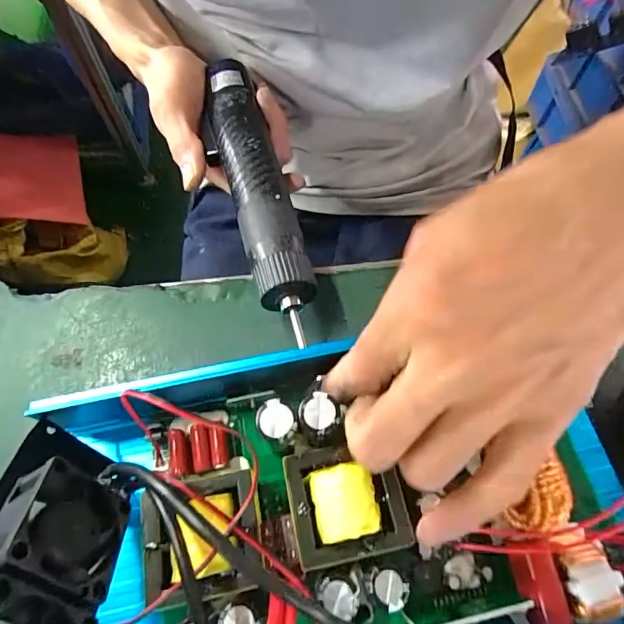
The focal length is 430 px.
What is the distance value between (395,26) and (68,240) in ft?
3.309

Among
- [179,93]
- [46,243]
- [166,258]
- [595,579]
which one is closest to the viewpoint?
[595,579]

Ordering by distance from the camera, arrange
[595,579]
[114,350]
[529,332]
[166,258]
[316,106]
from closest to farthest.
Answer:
[529,332]
[595,579]
[114,350]
[316,106]
[166,258]

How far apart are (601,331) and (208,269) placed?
0.322 meters

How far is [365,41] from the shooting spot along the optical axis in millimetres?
312

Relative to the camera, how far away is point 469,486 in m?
0.155

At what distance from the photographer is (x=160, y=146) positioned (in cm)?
118.0

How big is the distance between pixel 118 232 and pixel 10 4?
474 mm

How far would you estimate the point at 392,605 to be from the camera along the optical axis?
166 millimetres

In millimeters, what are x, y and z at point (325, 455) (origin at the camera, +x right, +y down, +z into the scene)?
(6, 61, 186)

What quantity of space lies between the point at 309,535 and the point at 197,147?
235 mm

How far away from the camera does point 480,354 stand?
5.42 inches

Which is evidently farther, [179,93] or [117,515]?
[179,93]

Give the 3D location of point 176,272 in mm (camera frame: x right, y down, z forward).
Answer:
(-374, -109, 1194)

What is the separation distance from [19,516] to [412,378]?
5.34 inches

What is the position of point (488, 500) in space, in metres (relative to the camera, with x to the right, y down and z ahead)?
(0.061, 0.065, 0.150)

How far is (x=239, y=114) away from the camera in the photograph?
0.280m

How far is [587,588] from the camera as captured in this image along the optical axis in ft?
0.541

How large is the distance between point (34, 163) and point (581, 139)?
128.5 cm

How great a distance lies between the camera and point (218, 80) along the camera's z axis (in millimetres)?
296

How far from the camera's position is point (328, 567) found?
170 mm

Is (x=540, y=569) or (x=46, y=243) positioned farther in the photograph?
(x=46, y=243)

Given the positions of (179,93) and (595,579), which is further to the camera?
(179,93)
